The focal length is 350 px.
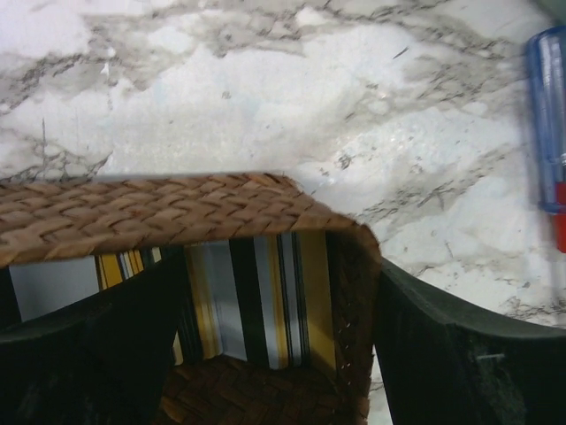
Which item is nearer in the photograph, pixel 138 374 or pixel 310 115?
pixel 138 374

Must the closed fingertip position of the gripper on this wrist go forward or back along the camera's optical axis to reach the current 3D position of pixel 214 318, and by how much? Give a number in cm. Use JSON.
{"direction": "forward", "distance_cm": 2.5}

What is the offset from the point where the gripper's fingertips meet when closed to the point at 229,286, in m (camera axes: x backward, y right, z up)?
(-0.023, -0.022, -0.016)

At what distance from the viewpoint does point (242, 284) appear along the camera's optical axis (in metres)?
0.170

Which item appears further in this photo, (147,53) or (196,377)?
(147,53)

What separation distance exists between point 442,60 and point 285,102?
0.089 m

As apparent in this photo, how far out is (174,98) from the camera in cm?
18.8

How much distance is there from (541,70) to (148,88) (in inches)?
8.19

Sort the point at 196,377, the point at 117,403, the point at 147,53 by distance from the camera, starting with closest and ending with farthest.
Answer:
the point at 117,403 < the point at 196,377 < the point at 147,53

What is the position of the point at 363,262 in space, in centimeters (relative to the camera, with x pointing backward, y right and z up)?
(-12.1, 2.7, -1.7)

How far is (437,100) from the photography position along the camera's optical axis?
0.629ft

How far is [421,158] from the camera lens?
0.197m

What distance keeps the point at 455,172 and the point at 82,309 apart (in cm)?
19.3

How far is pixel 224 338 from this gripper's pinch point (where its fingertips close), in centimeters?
5.5

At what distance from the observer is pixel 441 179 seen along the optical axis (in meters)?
0.200

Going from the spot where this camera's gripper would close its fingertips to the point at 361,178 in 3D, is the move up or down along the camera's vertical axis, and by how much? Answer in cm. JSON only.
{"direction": "up", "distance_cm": 4.0}

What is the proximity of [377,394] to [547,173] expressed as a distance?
0.167 metres

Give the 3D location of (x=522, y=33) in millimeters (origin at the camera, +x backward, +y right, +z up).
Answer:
(-187, 129, 99)

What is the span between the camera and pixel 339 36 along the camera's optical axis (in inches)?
7.27

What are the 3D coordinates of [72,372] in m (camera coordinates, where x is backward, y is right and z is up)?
(-0.070, -0.044, -0.032)

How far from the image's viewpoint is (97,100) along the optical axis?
0.615 ft

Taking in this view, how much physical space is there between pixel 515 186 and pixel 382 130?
0.086 m

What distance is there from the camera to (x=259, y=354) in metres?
0.173

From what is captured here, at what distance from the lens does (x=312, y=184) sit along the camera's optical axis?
19.8 centimetres

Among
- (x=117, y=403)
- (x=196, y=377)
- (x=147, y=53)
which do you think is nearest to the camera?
(x=117, y=403)

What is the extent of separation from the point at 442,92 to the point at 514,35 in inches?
1.89

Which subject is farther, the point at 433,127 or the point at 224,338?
the point at 433,127
